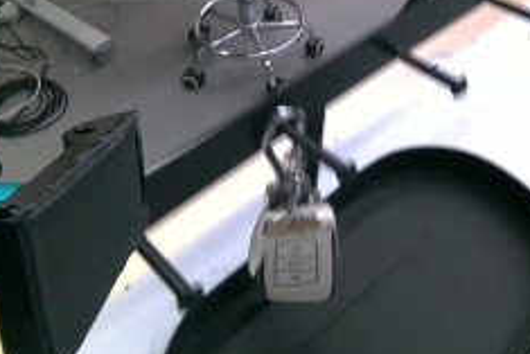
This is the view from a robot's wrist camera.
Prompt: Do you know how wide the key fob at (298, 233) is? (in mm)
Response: 36 mm wide.

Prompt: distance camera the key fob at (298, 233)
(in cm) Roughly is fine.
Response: Estimated at 23 cm.

